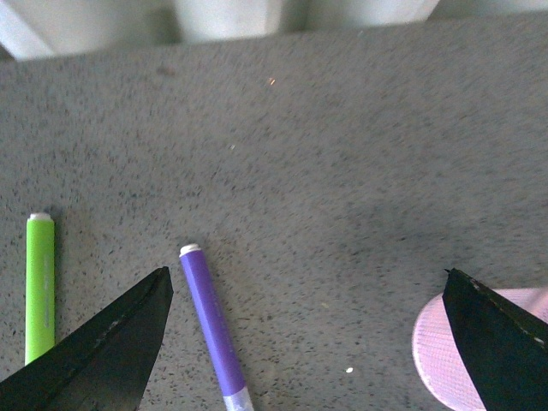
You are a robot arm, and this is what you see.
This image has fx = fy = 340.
Vertically, in the gripper's view, how far is the purple pen at (236, 398) from the jaws' center line? Answer: down: 13.2 cm
Could you work out the full three-part move from my fingertips to the green marker at (40, 299)? Answer: left: 15.5 cm, down: 8.6 cm, forward: 7.9 cm
Side offset from my fingertips to the purple pen at (236, 398)? Answer: left: 3.1 cm
